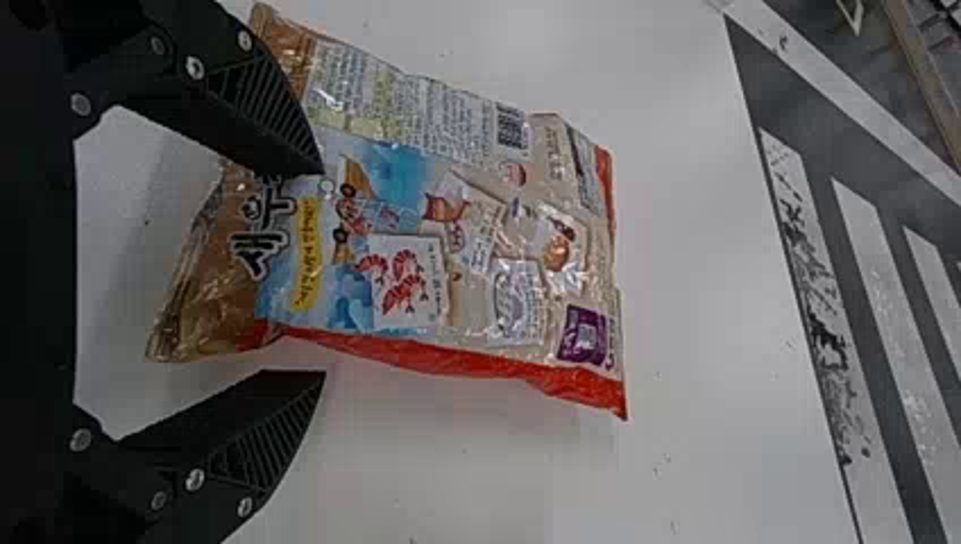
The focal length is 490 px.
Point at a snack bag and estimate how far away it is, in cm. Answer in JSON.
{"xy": [422, 259], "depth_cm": 19.7}
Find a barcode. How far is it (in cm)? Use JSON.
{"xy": [511, 134], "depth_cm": 25.2}
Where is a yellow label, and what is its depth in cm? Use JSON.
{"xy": [309, 207], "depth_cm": 18.2}
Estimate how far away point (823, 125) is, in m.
3.147
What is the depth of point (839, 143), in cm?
318.6
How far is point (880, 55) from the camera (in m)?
4.885
